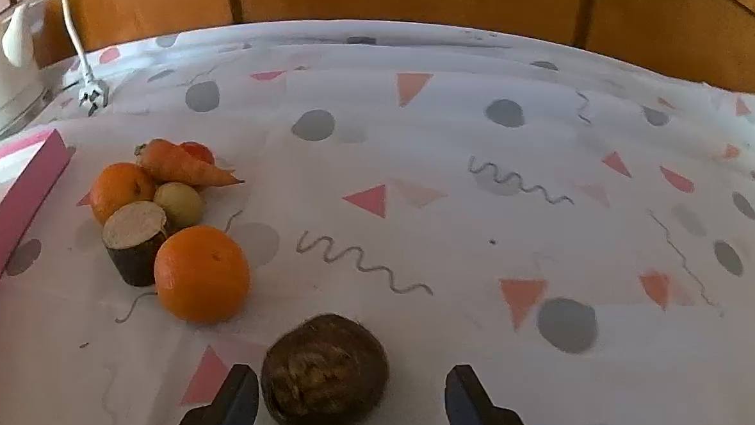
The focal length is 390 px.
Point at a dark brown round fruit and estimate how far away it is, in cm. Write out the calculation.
Position in the image: (325, 372)
Edges: (269, 410), (378, 342)
Size in pixels = √((378 − 269)² + (410 − 342)²) = 128 px
Actual size ≈ 4.3 cm
Depth = focal length × actual size / size in pixels = 390 × 4.3 / 128 = 13.1 cm
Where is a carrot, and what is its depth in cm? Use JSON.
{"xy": [165, 161], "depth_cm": 18.7}
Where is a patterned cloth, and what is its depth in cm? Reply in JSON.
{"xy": [599, 233], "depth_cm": 18.7}
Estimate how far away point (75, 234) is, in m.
0.197
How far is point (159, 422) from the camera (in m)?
0.129
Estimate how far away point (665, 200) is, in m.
0.204
